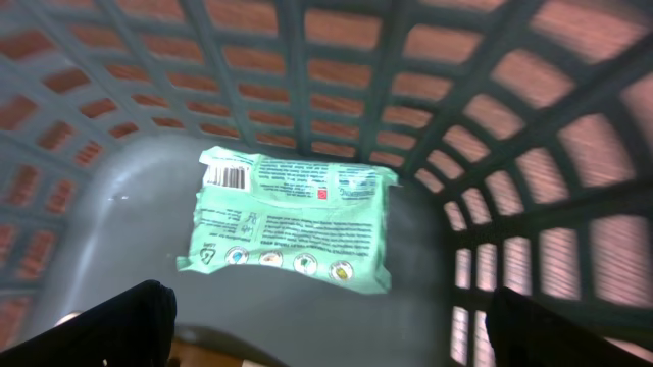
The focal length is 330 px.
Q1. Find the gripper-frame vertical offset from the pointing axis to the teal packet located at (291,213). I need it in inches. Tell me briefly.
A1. You'd move 1.0 in down.

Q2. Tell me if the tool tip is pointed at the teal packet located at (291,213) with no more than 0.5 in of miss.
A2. no

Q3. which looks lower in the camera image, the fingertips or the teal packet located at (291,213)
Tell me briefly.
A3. In the camera image, the fingertips appear lower than the teal packet located at (291,213).

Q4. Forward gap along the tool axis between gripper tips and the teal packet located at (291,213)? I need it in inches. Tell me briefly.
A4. Around 3.6 in to go.

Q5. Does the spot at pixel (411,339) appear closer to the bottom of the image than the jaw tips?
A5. Yes.

